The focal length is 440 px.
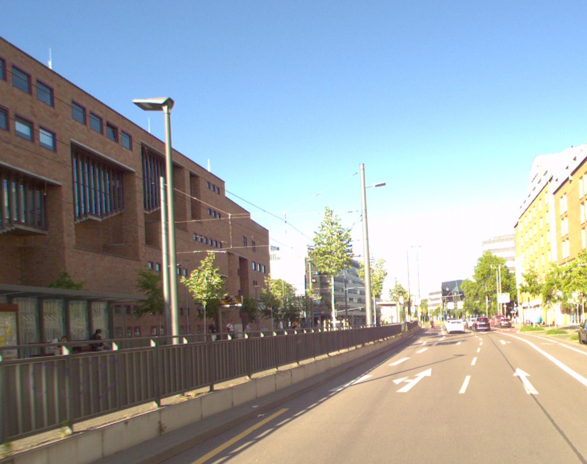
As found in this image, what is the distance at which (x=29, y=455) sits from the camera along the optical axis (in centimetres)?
458

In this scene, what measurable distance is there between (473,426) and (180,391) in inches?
176

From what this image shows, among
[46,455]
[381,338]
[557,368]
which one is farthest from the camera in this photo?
[381,338]

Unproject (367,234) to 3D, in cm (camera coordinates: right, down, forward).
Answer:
(406, 8, 2407)

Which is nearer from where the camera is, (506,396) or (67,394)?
(67,394)

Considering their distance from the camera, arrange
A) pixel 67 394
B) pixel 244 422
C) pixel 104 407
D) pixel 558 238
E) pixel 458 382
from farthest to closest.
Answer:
1. pixel 558 238
2. pixel 458 382
3. pixel 244 422
4. pixel 104 407
5. pixel 67 394

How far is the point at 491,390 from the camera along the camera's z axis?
356 inches

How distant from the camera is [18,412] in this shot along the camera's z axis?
4.68m

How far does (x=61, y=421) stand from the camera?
5.09 m

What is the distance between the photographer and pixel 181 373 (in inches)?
277

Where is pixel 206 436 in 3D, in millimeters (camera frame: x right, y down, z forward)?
(-1171, 2768, 6239)

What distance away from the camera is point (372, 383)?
36.8 feet

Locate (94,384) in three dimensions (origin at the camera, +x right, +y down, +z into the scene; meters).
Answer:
(-2.19, 1.75, 5.58)

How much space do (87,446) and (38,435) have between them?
1.72 feet

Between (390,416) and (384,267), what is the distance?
23.0 meters

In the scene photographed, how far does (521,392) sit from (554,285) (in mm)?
31033

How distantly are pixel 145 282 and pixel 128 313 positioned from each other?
470cm

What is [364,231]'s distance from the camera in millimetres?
24138

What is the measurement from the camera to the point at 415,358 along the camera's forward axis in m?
17.9

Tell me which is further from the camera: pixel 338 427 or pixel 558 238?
pixel 558 238

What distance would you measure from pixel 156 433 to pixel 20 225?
120 feet

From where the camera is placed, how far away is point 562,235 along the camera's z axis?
50753 mm

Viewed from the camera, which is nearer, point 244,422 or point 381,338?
point 244,422
